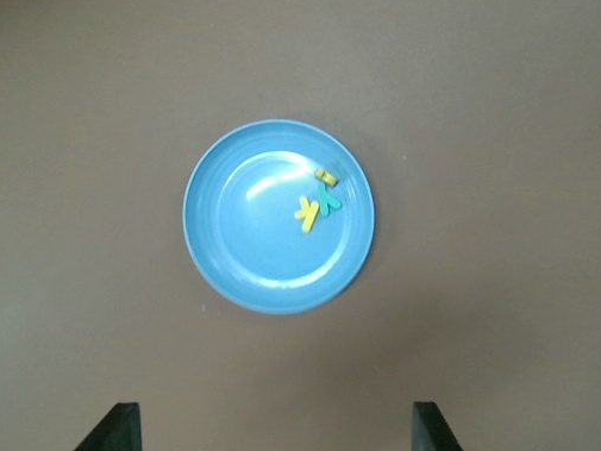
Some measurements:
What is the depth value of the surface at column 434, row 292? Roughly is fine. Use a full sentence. Seen from the camera, the surface at column 434, row 292 lies at a depth of 49 cm.
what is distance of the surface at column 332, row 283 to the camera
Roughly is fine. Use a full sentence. In this image, the depth of the surface at column 332, row 283 is roughly 48 cm.
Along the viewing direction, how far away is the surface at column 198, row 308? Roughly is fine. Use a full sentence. The distance from the camera to the surface at column 198, row 308 comes out to 51 cm.
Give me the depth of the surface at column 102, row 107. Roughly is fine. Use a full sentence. The z-distance from the camera to the surface at column 102, row 107 is 51 cm.
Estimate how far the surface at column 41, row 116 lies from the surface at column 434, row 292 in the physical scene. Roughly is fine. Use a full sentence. As the crow flies, the surface at column 434, row 292 to the surface at column 41, row 116 is 48 cm.
